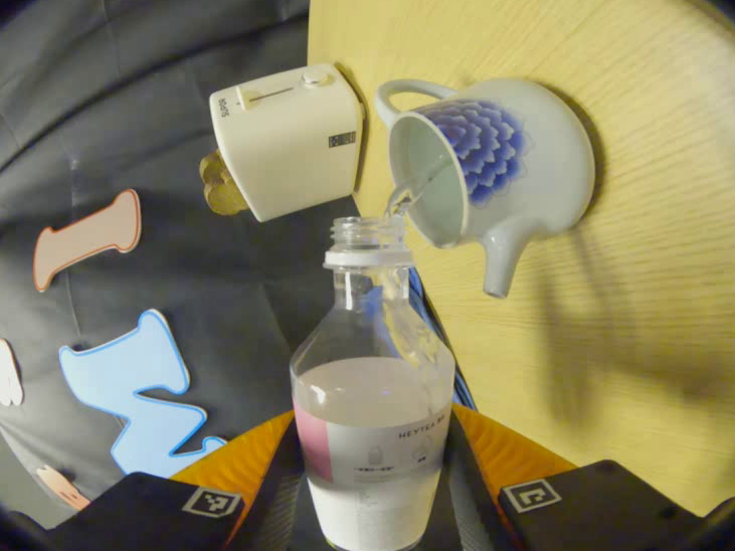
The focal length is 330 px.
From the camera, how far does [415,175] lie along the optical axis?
0.141 meters

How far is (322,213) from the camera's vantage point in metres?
0.551

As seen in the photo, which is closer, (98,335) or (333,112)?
(333,112)

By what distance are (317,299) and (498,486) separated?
482mm

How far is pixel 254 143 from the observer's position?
0.294 meters

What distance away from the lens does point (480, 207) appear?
0.339 feet

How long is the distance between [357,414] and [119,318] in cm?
58.7

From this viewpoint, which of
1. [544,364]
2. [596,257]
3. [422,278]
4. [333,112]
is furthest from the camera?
[422,278]

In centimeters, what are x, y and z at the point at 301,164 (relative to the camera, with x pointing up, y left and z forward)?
(14.8, 7.8, 35.1)

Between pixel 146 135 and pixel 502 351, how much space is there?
28.60 inches

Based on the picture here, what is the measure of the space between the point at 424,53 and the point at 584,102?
0.126 m

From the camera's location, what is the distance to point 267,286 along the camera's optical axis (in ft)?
1.714

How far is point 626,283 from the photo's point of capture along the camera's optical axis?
118 mm

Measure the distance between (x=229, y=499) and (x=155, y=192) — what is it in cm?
61.5

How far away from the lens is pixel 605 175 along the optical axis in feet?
0.346

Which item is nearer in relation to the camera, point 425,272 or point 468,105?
point 468,105

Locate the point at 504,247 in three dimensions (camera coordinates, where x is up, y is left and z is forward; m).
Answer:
(0.012, -0.052, 0.115)

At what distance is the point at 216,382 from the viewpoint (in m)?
0.483

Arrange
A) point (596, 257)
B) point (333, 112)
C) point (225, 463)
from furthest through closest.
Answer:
point (333, 112)
point (596, 257)
point (225, 463)

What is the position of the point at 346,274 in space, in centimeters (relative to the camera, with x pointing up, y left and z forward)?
(0.0, 0.7, 11.1)

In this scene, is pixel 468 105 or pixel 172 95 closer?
pixel 468 105

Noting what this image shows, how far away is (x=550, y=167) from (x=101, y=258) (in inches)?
26.97

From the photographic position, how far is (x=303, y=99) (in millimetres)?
288
